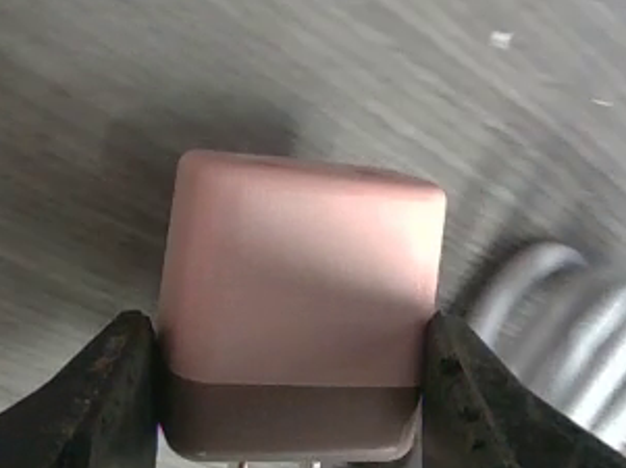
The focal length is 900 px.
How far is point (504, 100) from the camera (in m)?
0.196
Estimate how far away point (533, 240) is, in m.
0.211
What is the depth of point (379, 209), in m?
0.131
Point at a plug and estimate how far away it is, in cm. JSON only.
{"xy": [306, 242], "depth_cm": 12.9}
